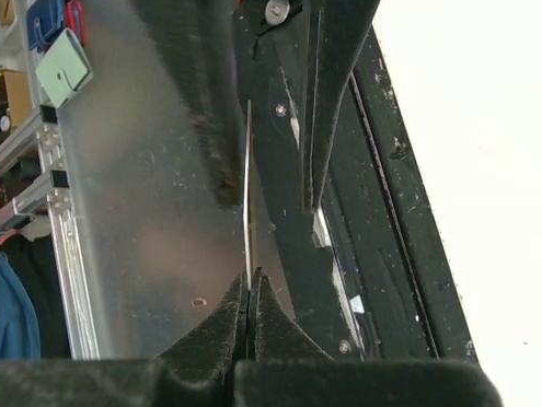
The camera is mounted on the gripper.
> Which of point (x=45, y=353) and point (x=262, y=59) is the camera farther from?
point (x=45, y=353)
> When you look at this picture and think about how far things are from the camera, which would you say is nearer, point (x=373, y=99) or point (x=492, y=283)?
point (x=492, y=283)
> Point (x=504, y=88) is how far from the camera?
319 millimetres
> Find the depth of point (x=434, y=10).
352 millimetres
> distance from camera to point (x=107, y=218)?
637 millimetres
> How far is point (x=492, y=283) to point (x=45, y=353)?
834 millimetres
